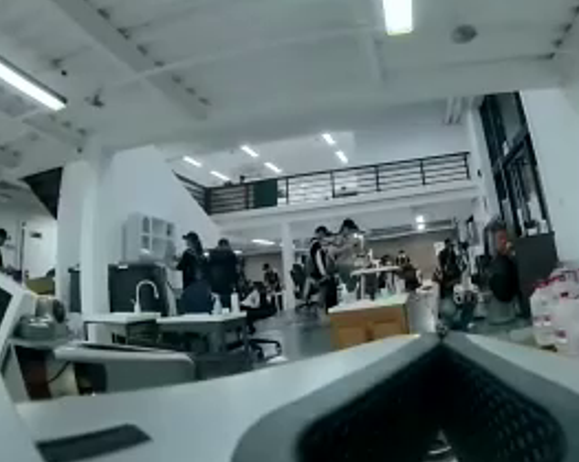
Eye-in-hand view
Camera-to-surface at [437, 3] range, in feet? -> About 6.4 ft from the camera.
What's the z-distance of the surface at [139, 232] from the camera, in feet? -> The surface at [139, 232] sits about 17.9 ft away.
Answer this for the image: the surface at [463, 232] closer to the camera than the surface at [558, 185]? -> no
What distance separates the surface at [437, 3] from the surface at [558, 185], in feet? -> Best guess: 8.5 ft.
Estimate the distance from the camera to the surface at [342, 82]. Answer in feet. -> Around 10.4 ft.
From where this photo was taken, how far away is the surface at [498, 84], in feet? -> Roughly 8.5 ft from the viewpoint.
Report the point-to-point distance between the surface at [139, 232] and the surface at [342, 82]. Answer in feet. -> My estimate is 12.8 ft.
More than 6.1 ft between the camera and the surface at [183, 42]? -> yes
